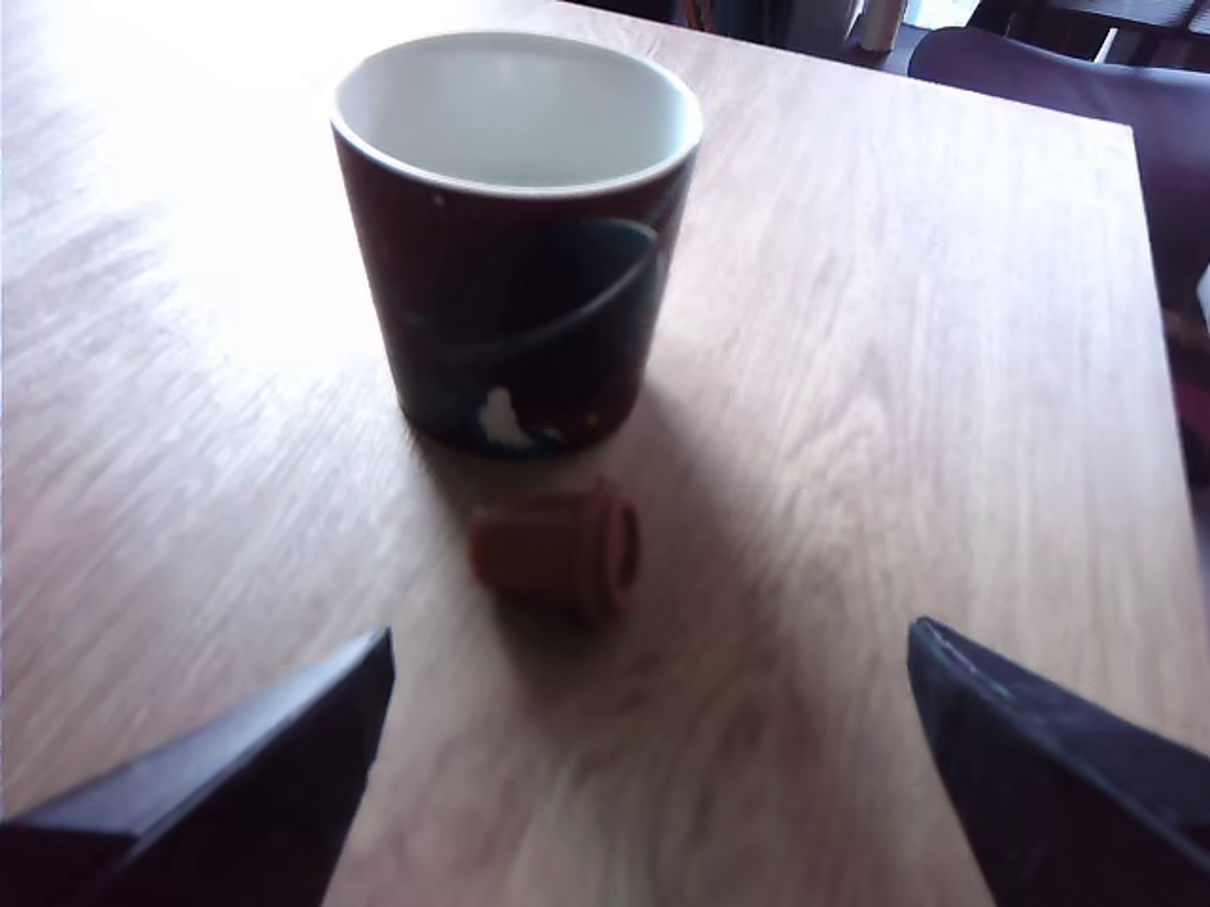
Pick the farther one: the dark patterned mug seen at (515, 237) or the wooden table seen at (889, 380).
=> The wooden table.
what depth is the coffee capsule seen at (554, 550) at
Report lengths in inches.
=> Approximately 6.9 in.
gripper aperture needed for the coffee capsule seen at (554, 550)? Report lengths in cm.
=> Approximately 3.6 cm.
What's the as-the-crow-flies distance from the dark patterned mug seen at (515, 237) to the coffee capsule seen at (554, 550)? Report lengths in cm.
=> Approximately 6.4 cm.
